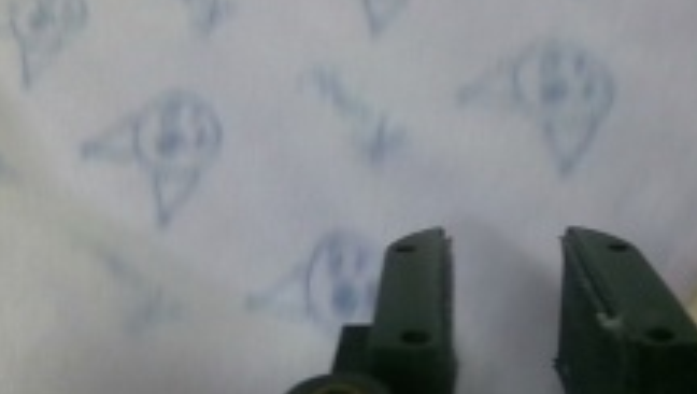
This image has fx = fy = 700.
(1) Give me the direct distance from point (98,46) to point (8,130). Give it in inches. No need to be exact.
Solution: 1in
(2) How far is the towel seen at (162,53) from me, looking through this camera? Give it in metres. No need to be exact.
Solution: 0.18m
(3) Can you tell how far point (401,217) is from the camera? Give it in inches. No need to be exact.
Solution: 5in
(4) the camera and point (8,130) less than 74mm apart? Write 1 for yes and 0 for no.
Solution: 0
